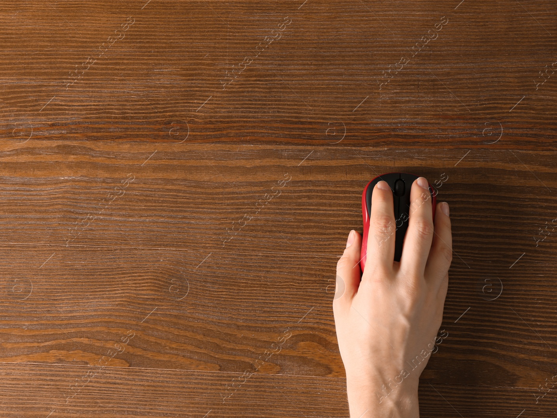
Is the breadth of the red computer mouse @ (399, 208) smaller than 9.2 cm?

Yes.

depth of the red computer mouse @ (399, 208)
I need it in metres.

Around 0.390 m.

